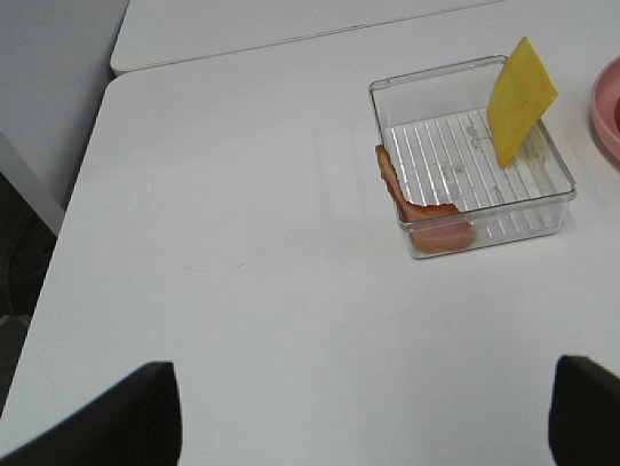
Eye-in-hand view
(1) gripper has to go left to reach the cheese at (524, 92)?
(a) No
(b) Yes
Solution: a
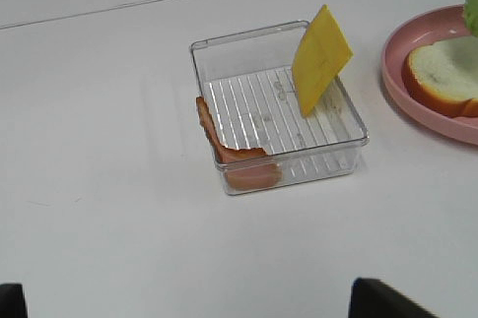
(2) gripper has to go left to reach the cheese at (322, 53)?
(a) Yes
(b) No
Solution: b
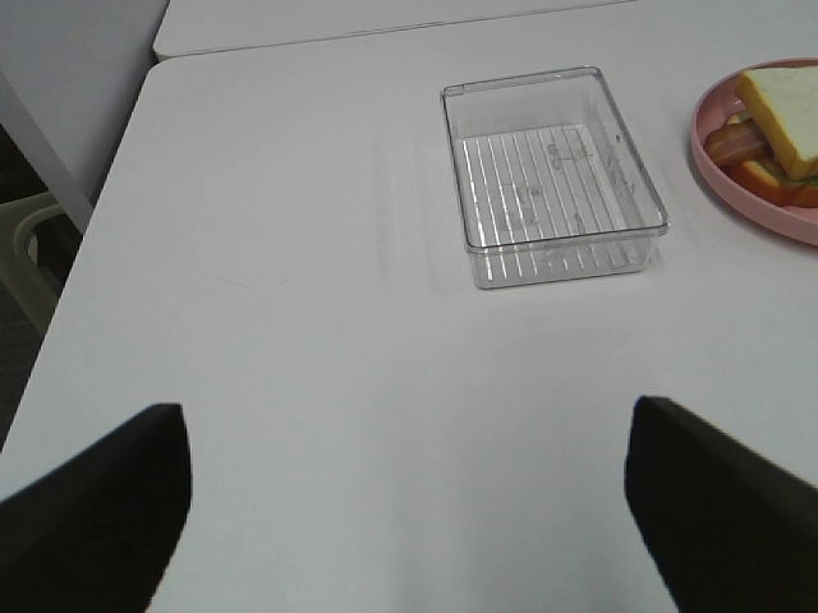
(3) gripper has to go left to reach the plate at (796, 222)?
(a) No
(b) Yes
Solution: a
